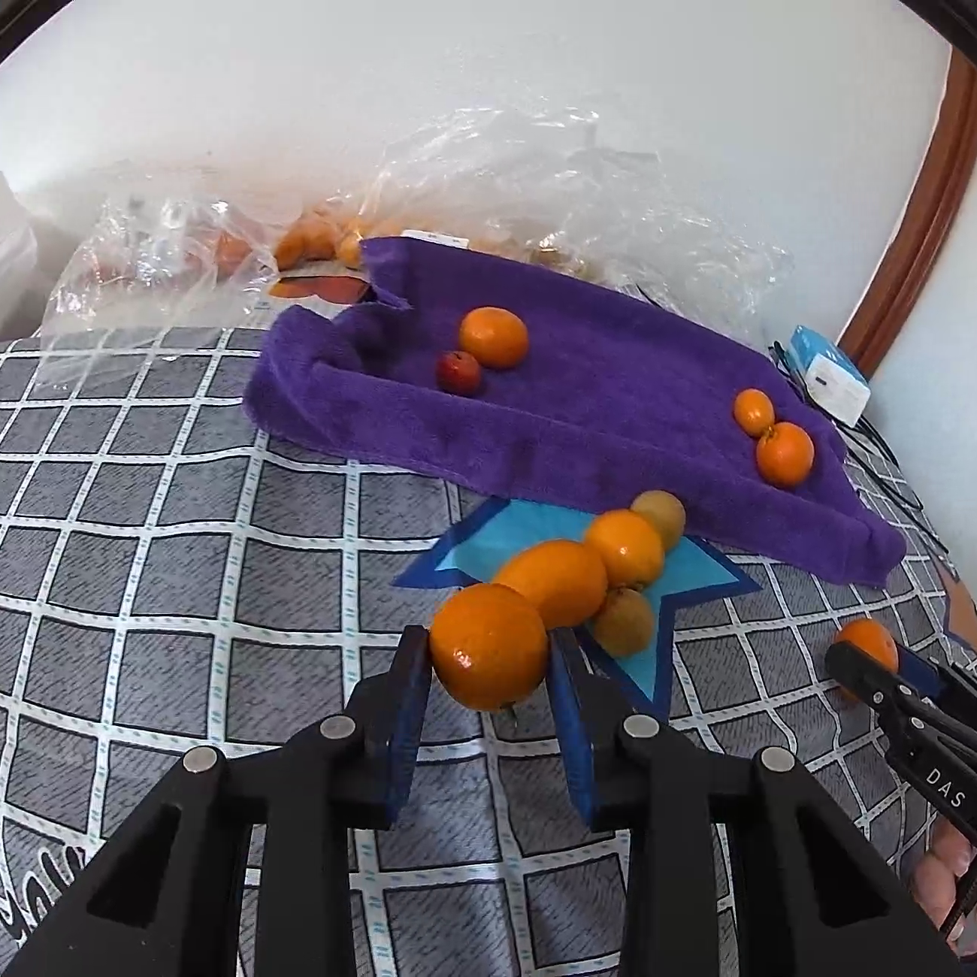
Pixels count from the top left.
(1) How wide is the small orange fruit seen at (488, 642), so I know how far to open the claw? Measure in inches.
Solution: 1.1 inches.
(2) Along the viewing direction, how far away is the small orange fruit seen at (488, 642)? Measure in inches.
Solution: 4.1 inches.
(3) depth of the purple towel seen at (617, 405)
Measure in inches.
Solution: 10.5 inches.
